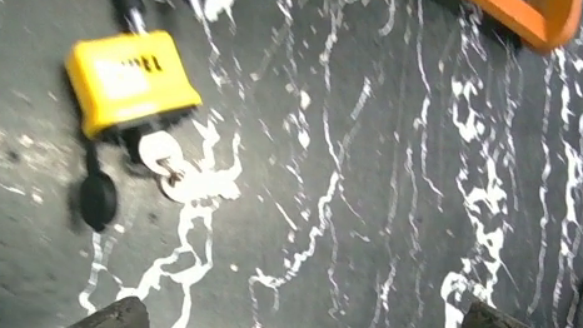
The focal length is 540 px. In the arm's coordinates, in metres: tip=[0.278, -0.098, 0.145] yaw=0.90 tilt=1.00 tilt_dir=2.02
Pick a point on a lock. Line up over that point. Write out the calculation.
Lock: pixel (135, 94)
Going straight down, the gripper lands at: (150, 277)
Error right in the image ≈ -0.017 m
Error up in the image ≈ 0.079 m
Image right, in the arm's axes = (cos(yaw), sin(yaw)) = (cos(0.90), sin(0.90)) = (0.622, 0.783)
Image up, in the arm's axes = (-sin(yaw), cos(yaw)) = (-0.783, 0.622)
Move = error right * image right + error up * image up = -0.017 * (0.622, 0.783) + 0.079 * (-0.783, 0.622) = (-0.072, 0.036) m
New position = tip + move = (0.278, -0.098) + (-0.072, 0.036) = (0.206, -0.062) m
Distance to move = sqrt((-0.072)^2 + 0.036^2) = 0.080 m
Lined up before moving (within 0.02 m)? 0.080 >= 0.02, so no
